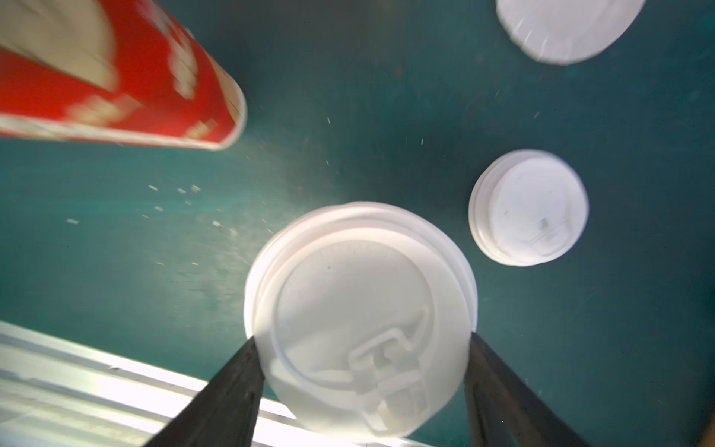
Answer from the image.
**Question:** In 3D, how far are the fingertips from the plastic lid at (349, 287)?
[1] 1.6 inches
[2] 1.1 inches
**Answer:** [2]

